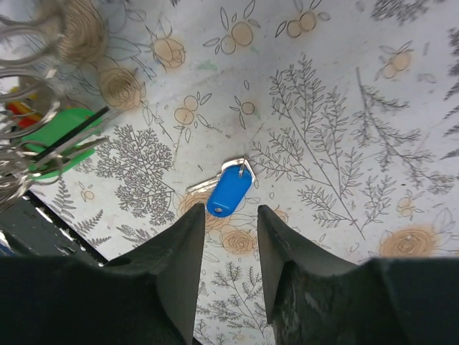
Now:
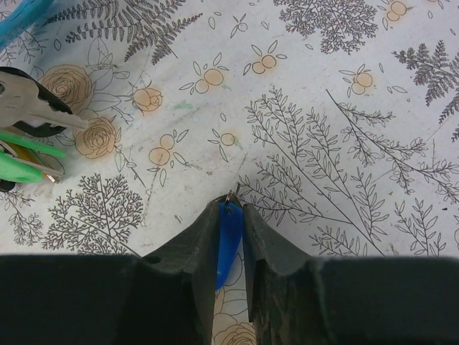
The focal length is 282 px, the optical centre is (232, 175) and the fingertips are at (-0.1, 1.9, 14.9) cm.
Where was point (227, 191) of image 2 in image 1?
[242, 153]
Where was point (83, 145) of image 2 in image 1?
[110, 96]
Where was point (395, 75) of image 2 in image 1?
[435, 60]
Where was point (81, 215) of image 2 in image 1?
[121, 156]
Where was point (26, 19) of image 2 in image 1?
out of view
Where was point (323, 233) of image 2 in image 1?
[308, 189]
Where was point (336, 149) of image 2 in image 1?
[341, 130]
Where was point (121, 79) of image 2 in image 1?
[137, 21]
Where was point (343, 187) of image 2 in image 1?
[335, 160]
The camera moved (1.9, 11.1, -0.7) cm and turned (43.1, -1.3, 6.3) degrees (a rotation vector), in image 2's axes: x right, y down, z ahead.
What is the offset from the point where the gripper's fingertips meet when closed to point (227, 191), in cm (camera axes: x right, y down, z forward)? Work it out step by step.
Match in image 1: (242, 153)
Lens distortion: small
Without the rotation = (242, 153) rotated by (-43.1, 1.3, -6.3) degrees = (264, 398)
Shift in y = 398 - 191 = 207 px
Pixels from centre = 398 - 175 = 223 px
Depth = (focal length * move down - pixels from centre * move ahead) / shift = (282 * 11.1 - 223 * (-0.7)) / 207 = (3130.2 - (-156.1)) / 207 = 3286.3 / 207 = 15.9 cm
Right of the camera = (x - centre x) * depth / focal length = (227 - 232) * 15.9 / 282 = -0.3 cm
Down from the camera = (y - centre y) * depth / focal length = (191 - 175) * 15.9 / 282 = 0.9 cm
Offset = (right, down, depth) - fingertips = (-0.3, 0.9, 15.9) - (-0.1, 1.9, 14.9) = (-0.2, -1.0, 1.0) cm
Between the fingers? maybe
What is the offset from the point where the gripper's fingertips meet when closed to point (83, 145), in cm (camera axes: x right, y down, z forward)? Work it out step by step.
Match in image 1: (110, 96)
Lens distortion: small
Without the rotation = (110, 96) rotated by (-43.1, 1.3, -6.3) degrees = (110, 337)
Shift in y = 337 - 145 = 192 px
Pixels from centre = 337 - 175 = 162 px
Depth = (focal length * move down - pixels from centre * move ahead) / shift = (282 * 11.1 - 162 * (-0.7)) / 192 = (3130.2 - (-113.4)) / 192 = 3243.6 / 192 = 16.9 cm
Right of the camera = (x - centre x) * depth / focal length = (83 - 232) * 16.9 / 282 = -8.9 cm
Down from the camera = (y - centre y) * depth / focal length = (145 - 175) * 16.9 / 282 = -1.8 cm
Offset = (right, down, depth) - fingertips = (-8.9, -1.8, 16.9) - (-0.1, 1.9, 14.9) = (-8.8, -3.7, 2.0) cm
Between the fingers? no
